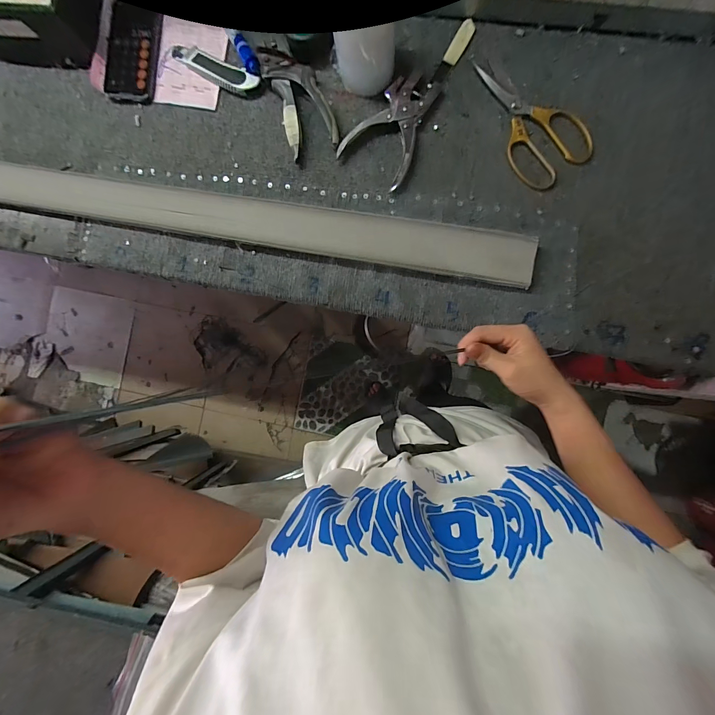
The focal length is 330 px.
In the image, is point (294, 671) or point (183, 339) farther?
point (183, 339)

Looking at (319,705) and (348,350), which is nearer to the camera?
(319,705)

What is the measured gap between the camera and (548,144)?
1.452ft

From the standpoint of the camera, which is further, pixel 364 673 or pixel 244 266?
pixel 244 266

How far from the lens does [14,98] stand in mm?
499

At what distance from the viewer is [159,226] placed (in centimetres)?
48.7

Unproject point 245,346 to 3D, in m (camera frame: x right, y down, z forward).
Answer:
(-0.474, -0.048, 1.408)

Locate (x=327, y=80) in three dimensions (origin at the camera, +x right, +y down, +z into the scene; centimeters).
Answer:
(-4.2, -39.4, 47.3)

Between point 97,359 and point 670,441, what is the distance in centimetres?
228.3

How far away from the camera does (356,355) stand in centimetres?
136.1

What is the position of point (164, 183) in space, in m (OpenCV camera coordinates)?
(-0.284, -0.256, 0.490)

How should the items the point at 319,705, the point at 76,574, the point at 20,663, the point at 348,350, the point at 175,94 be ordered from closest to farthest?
1. the point at 319,705
2. the point at 20,663
3. the point at 175,94
4. the point at 76,574
5. the point at 348,350

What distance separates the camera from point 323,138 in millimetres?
472

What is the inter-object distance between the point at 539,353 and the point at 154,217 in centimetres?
54.4

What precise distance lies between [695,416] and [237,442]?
1688mm

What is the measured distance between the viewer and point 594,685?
137mm

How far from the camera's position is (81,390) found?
1446mm

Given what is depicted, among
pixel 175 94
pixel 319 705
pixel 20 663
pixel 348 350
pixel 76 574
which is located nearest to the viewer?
pixel 319 705

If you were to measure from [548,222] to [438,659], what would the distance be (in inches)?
19.05

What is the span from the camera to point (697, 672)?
0.458 feet

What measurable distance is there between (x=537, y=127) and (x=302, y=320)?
106.0 cm

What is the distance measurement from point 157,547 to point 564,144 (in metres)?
0.637

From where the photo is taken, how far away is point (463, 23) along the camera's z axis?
17.73 inches
